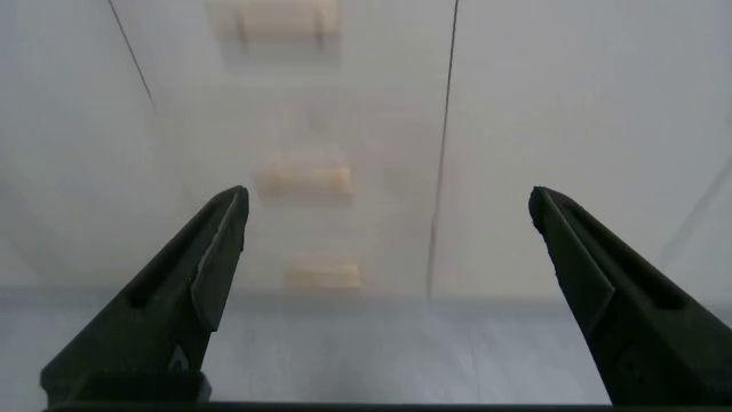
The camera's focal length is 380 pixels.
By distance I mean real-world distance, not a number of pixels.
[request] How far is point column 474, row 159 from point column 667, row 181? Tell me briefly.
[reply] Estimated: 30.9 cm.
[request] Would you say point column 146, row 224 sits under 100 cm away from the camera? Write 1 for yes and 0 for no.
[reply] 1
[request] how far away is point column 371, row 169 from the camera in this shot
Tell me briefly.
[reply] Maybe 57.7 cm.
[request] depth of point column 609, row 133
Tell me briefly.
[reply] Somewhere near 52.4 cm.
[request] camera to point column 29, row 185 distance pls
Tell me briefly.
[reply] Maybe 63.9 cm.
